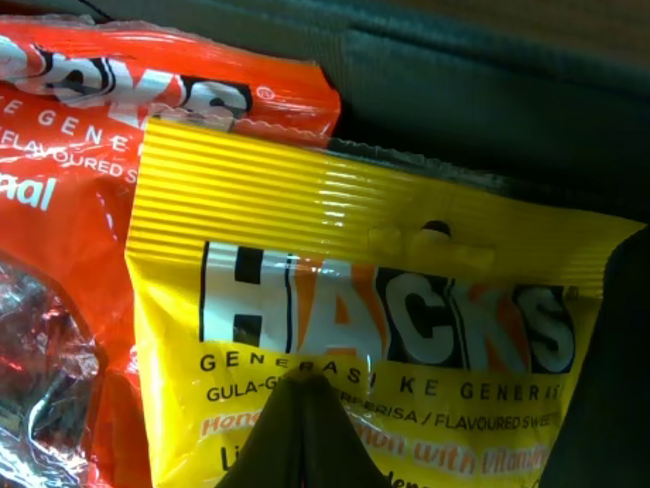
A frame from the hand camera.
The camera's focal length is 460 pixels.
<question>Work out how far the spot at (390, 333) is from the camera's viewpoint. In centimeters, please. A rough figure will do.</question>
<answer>Approximately 9 cm.</answer>
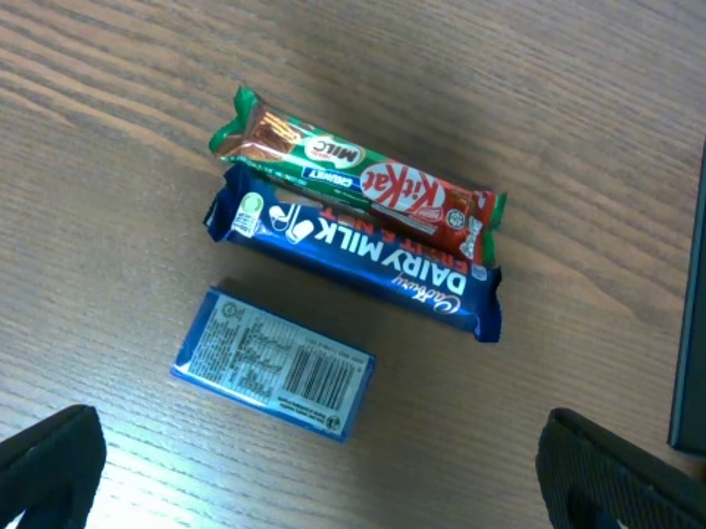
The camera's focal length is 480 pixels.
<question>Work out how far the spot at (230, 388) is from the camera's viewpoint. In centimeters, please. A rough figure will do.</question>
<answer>Approximately 19 cm.</answer>
